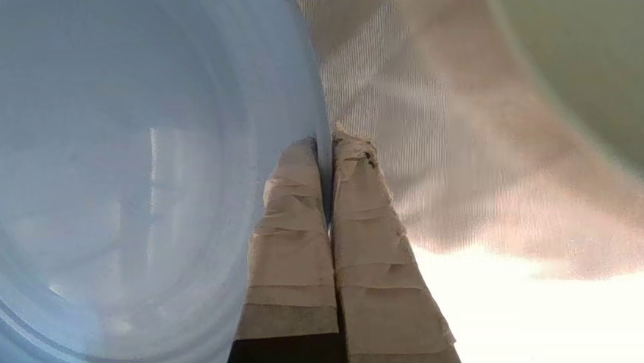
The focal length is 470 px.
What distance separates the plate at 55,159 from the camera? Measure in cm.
About 18.7 centimeters.
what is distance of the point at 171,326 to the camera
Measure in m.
About 0.180 meters.
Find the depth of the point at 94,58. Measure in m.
About 0.174 meters.
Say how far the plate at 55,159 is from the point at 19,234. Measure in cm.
About 3.7 centimeters.
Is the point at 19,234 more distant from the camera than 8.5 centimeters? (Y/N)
Y.
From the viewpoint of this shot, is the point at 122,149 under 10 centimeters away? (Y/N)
N.
